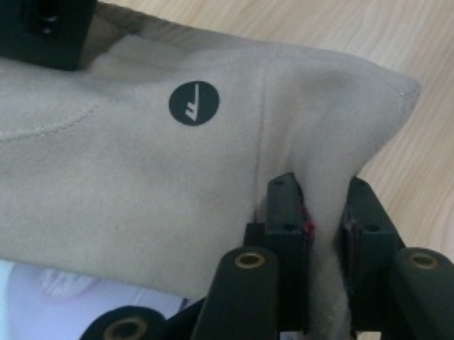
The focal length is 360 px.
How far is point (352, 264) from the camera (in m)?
0.077
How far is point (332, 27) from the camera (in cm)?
27.0
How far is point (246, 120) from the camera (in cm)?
11.4
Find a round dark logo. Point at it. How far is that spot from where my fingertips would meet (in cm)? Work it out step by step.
Where the fingertips would meet: pixel (312, 216), depth ≈ 11.4 cm
Round dark logo: pixel (194, 100), depth ≈ 11.7 cm
Forward = object depth - fingertip depth = 11.7 - 11.4 = 0.3 cm
Right of the fingertips ≈ -3.8 cm
Down from the fingertips ≈ -3.7 cm
Total distance = sqrt(forward^2 + right^2 + down^2) = sqrt(0.3^2 + (-3.8)^2 + (-3.7)^2) = 5.3 cm
